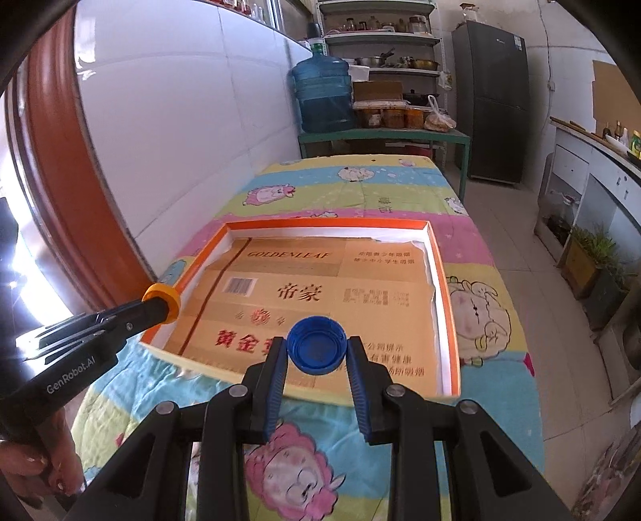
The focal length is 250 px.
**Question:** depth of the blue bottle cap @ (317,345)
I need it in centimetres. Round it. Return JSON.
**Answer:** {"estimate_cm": 12}

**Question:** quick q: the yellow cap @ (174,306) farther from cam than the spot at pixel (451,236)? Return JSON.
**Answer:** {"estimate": false}

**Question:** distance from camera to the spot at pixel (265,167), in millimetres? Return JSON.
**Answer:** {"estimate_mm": 727}

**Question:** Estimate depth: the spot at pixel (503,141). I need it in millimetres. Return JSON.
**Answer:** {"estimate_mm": 1372}

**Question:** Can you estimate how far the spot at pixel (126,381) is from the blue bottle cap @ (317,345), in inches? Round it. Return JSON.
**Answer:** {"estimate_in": 10}

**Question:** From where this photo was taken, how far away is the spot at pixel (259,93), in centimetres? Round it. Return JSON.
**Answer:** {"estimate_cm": 62}

